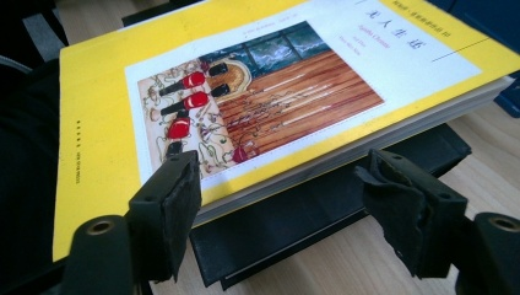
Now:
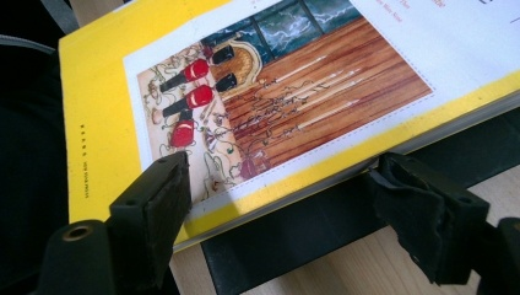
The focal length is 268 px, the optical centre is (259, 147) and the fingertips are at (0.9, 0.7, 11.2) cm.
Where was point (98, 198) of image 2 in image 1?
[90, 183]
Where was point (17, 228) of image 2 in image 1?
out of view
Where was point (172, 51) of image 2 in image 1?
[172, 64]
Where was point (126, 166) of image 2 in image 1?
[122, 155]
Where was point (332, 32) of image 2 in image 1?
[308, 58]
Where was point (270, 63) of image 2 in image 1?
[258, 77]
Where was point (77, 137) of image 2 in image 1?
[72, 131]
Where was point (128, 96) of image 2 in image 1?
[127, 98]
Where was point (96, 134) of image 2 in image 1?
[92, 129]
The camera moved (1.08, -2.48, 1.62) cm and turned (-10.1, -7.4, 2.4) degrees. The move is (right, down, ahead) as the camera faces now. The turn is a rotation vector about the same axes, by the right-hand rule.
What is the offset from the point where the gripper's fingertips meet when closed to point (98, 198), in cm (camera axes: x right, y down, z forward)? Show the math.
Match in image 1: (90, 183)
Lens distortion: small
With the camera's turn undone = (90, 183) rotated by (10.1, 7.4, -2.4) degrees = (137, 140)
Disparity in y = 140 - 198 = -58 px
Pixels from centre = 140 - 147 = -7 px
Depth = (focal length * move down - pixels from centre * move ahead) / disparity = (268 * (-2.48) - (-7) * 1.62) / (-58) = (-664.64 - (-11.34)) / (-58) = -653.3 / (-58) = 11.3 cm
Right of the camera = (x - centre x) * depth / focal length = (98 - 259) * 11.3 / 268 = -6.8 cm
Down from the camera = (y - centre y) * depth / focal length = (198 - 147) * 11.3 / 268 = 2.2 cm
Offset = (right, down, depth) - fingertips = (-6.8, 2.2, 11.3) - (0.9, 0.7, 11.2) = (-7.7, 1.5, 0.1) cm
Between the fingers? no
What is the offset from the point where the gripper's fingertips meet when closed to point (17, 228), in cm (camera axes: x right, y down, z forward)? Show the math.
Match in image 1: out of view, so can't triangulate
Estimated depth ~ 18.5 cm
Right of the camera ~ -16.9 cm
Down from the camera ~ 5.6 cm
Offset = (right, down, depth) - fingertips = (-16.9, 5.6, 18.5) - (0.9, 0.7, 11.2) = (-17.8, 4.9, 7.3) cm
Between the fingers? no
